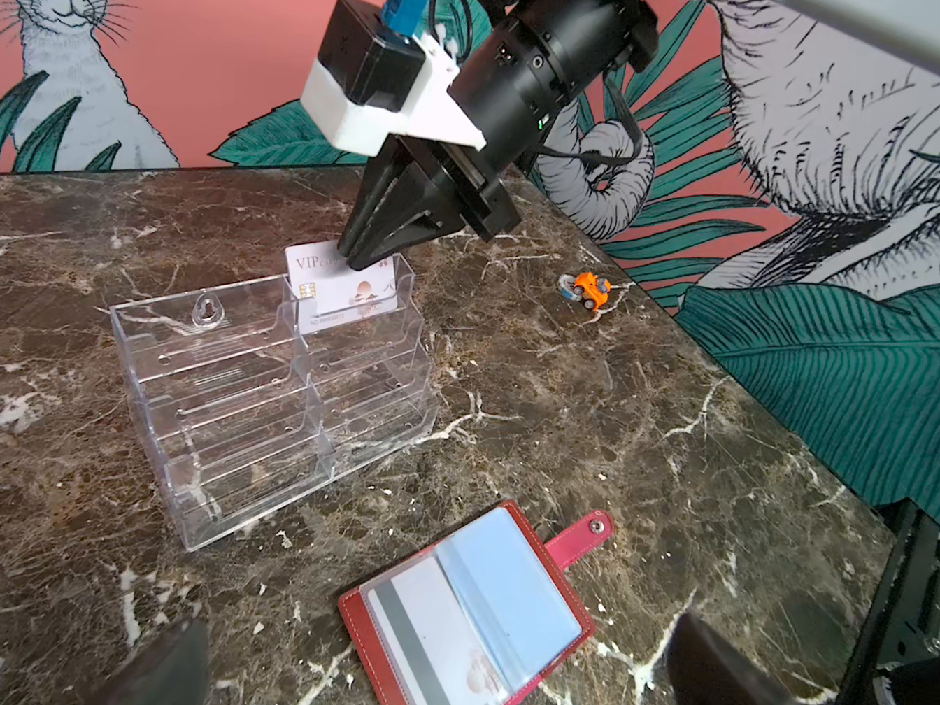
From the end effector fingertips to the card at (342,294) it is 27.7 centimeters.
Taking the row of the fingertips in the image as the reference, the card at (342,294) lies above it.
